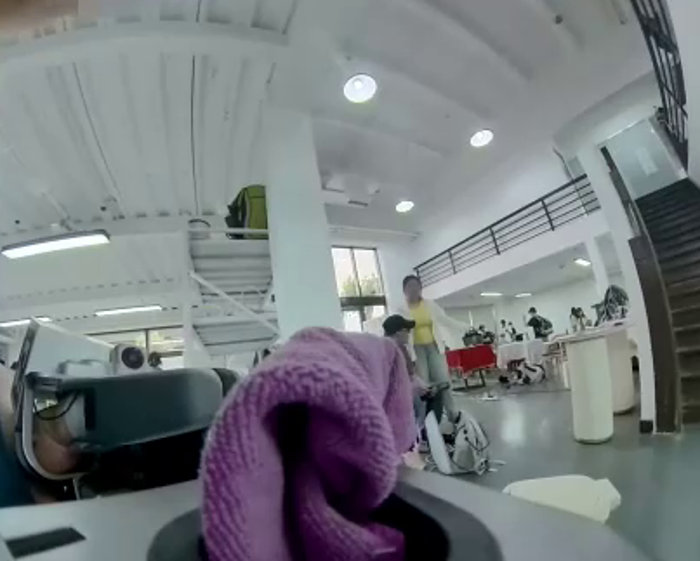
When you look at this photo, can you tell me which of the two, pixel <476, 197> or pixel <452, 447>, is positioned farther away from the camera that took it?
1) pixel <476, 197> 2) pixel <452, 447>

1)

When you look at this photo, can you tell me which of the two, pixel <480, 245> or pixel <548, 181>, is positioned farther away from the camera that took it?
1) pixel <548, 181> 2) pixel <480, 245>

2)

Could you estimate how far pixel <518, 117> is from the camera?
1) 48.3 feet 2) 17.3 feet 3) 28.9 feet 4) 80.9 feet

2)

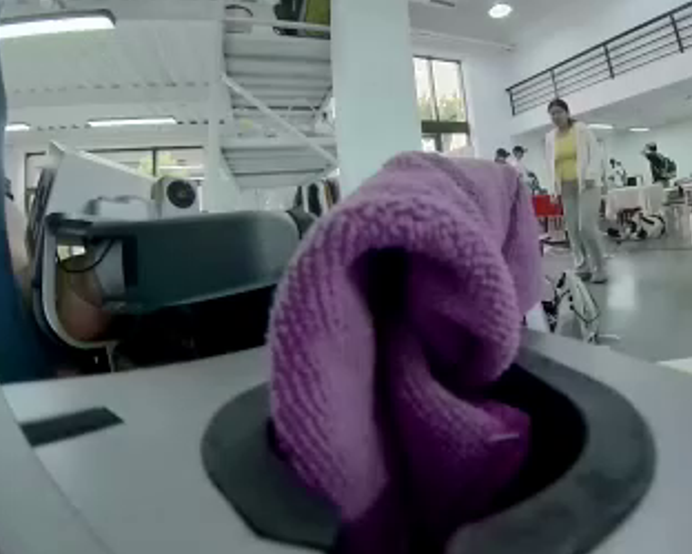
When you look at this photo, can you tell me which of the two, pixel <588, 324> or pixel <398, 109>, is positioned farther away from the camera that took it?
1) pixel <398, 109> 2) pixel <588, 324>

2)

When you look at this photo, can you tell me which of the two, pixel <500, 45> or pixel <187, 87>, is positioned farther away from the camera that took it?
1) pixel <187, 87> 2) pixel <500, 45>

2)

Could you estimate how far pixel <136, 54> is from the camera?
1) 20.3 feet 2) 43.6 feet 3) 9.5 feet

3)

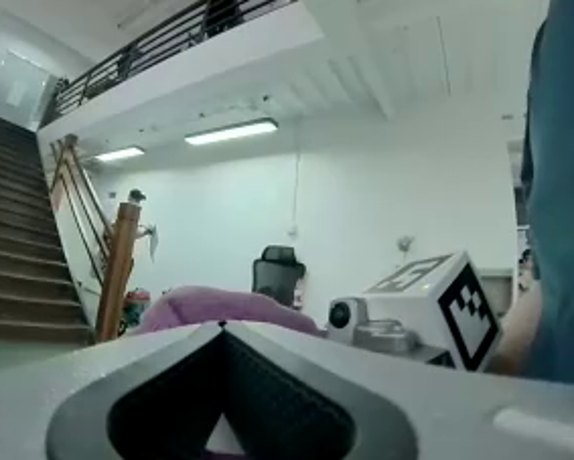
When you look at this photo, can you tell me which of the two, pixel <17, 284> or pixel <51, 55>, is positioned farther away from the camera that took it?
1) pixel <51, 55> 2) pixel <17, 284>

1)

When you look at this photo, can you tell me which of the two, pixel <88, 161> or pixel <378, 155>, is positioned farther away from the camera that took it?
1) pixel <88, 161> 2) pixel <378, 155>

1)

Could you estimate how far pixel <41, 148> is from the camera?
1) 13.9 feet 2) 21.1 feet

1)

